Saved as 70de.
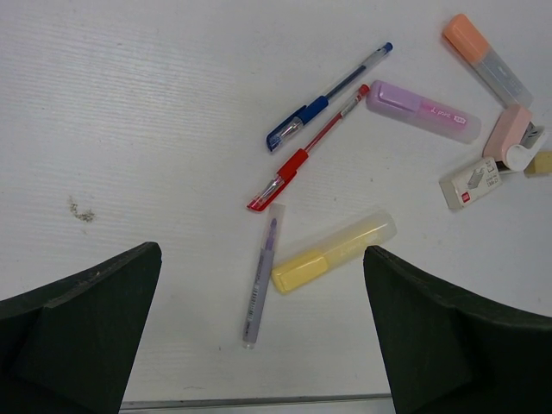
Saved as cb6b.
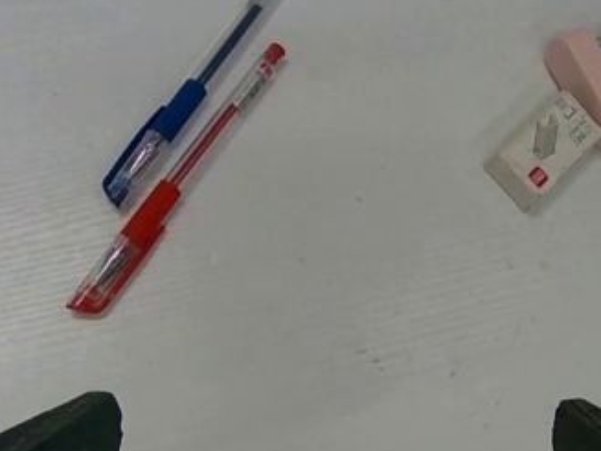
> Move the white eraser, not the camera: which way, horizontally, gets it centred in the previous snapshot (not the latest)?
Left
